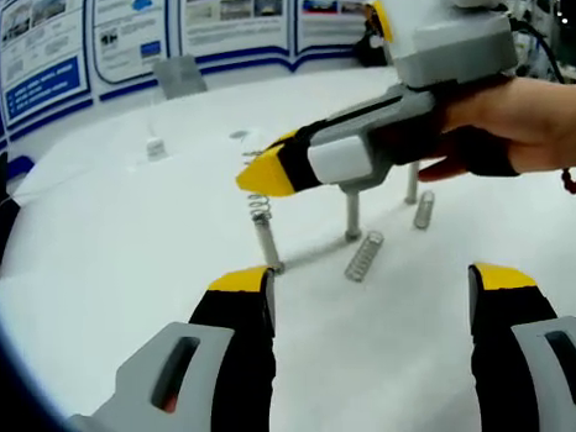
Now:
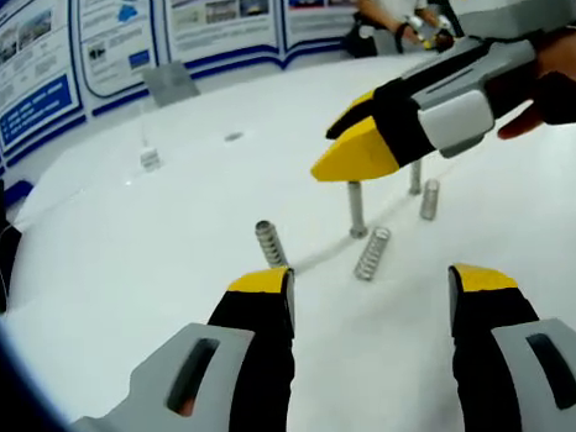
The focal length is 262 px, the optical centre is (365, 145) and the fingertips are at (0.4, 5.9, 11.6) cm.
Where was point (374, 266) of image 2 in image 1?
[365, 268]
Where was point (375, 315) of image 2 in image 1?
[366, 314]
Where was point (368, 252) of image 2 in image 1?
[360, 254]
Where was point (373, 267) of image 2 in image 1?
[365, 269]
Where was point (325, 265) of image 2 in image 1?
[317, 264]
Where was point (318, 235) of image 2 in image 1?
[314, 234]
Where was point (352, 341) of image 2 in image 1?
[340, 337]
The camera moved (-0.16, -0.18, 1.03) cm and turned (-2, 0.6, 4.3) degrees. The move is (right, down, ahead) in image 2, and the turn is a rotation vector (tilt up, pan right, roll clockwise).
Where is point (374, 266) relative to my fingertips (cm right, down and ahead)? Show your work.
Match in image 1: (365, 268)
Lens distortion: small
Without the rotation = (365, 268) rotated by (2, -0.6, -4.3) degrees = (371, 257)
Shift in y = 257 − 266 = -9 px, too small to triangulate
Estimated depth ≈ 19.4 cm
Right of the camera ≈ 0.7 cm
Down from the camera ≈ 9.7 cm
From the fingertips = (right, down, depth) − fingertips = (0.7, 9.7, 19.4) − (0.4, 5.9, 11.6) = (0.3, 3.8, 7.8) cm
Is that point where the fingertips would close? no
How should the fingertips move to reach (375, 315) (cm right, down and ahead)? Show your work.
Match in image 1: (366, 314)
Lens distortion: noticeable, but triangulation still works here
Without the rotation = (366, 314) rotated by (2, -0.6, -4.3) degrees = (375, 301)
Shift in y = 301 − 315 = -14 px
Pixels from centre = 301 − 145 = 156 px
Depth = (focal length × move down − pixels from centre × move ahead) ÷ shift = (262 × (-0.18) − 156 × 1.03) ÷ (-14) = (-47.16 − 160.68) ÷ (-14) = -207.84 ÷ (-14) = 14.8 cm
Right of the camera ≈ 0.6 cm
Down from the camera ≈ 11.3 cm
From the fingertips = (right, down, depth) − fingertips = (0.6, 11.3, 14.8) − (0.4, 5.9, 11.6) = (0.2, 5.4, 3.2) cm
Is that point where the fingertips would close? no
